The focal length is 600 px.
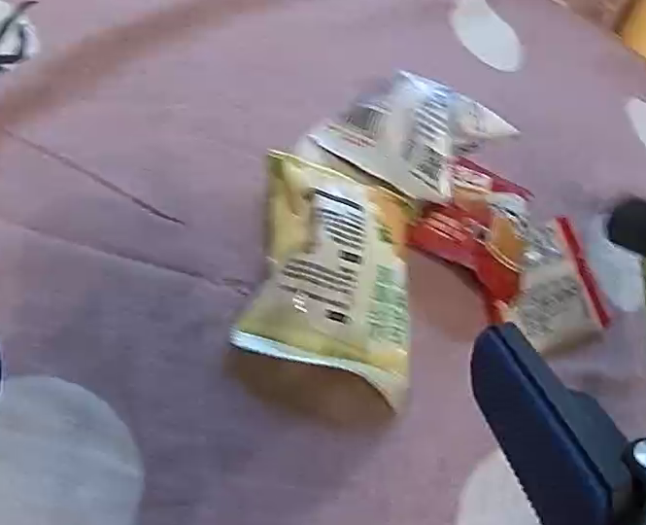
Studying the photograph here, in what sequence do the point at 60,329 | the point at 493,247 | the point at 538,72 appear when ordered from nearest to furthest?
the point at 60,329 → the point at 493,247 → the point at 538,72

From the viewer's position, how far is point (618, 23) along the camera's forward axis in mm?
551

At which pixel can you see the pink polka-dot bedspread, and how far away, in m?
(67, 151), 0.212 m

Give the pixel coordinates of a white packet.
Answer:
[412,131]

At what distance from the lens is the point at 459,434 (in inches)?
9.88

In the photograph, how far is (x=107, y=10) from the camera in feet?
0.80

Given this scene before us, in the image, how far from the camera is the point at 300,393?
223 millimetres

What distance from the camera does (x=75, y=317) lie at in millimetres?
192

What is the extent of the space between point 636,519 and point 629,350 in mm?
302

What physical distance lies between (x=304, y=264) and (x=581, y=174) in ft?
0.81

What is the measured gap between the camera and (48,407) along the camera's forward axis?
176mm

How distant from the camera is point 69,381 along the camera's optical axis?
0.600 ft

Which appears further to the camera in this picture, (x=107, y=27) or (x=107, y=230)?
(x=107, y=27)

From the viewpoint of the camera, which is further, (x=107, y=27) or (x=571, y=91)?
(x=571, y=91)

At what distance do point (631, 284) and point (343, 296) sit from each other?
237mm

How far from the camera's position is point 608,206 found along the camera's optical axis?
381 mm

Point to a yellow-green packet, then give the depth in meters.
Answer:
(334, 297), 0.229 meters

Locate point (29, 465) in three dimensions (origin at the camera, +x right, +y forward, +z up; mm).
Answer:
(-89, 166, -68)

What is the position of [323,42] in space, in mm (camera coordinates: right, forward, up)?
(2, 309, 119)
